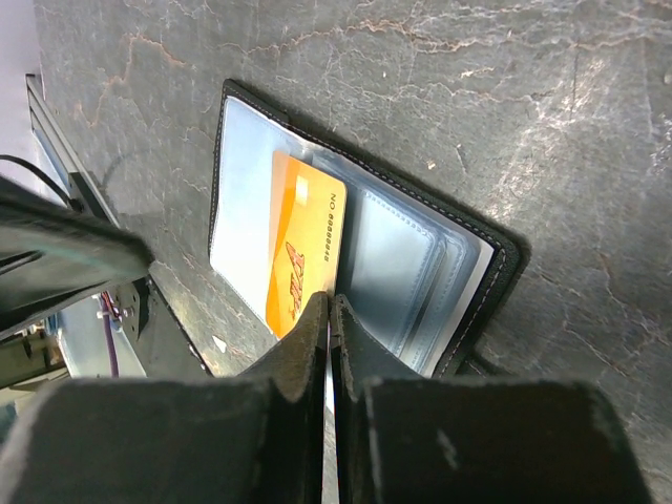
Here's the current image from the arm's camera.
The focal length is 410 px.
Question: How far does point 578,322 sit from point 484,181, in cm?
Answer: about 4.5 centimetres

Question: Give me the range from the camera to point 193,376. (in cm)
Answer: about 31.7 centimetres

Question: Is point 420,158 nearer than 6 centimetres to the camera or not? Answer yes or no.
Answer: no

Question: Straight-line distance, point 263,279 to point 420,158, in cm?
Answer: about 10.2 centimetres

